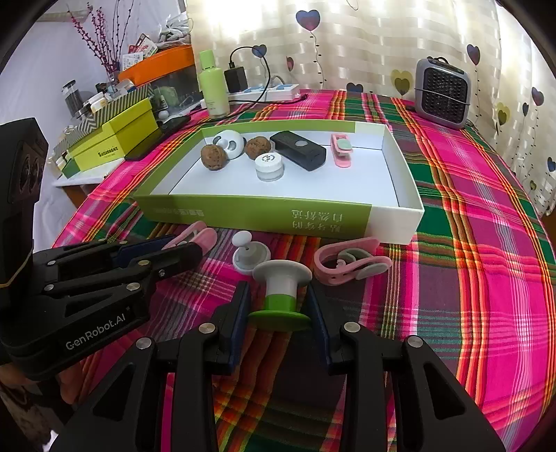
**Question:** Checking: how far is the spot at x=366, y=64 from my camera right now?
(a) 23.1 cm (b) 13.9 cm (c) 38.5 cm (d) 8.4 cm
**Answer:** c

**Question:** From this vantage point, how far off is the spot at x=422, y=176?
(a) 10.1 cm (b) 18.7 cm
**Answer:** b

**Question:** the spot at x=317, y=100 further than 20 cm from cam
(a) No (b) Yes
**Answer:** b

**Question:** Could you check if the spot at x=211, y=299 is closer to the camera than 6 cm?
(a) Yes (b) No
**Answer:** b

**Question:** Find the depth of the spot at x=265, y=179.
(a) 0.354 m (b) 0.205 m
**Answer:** b

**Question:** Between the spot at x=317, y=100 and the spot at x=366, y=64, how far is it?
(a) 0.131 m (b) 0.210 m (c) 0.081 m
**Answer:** b

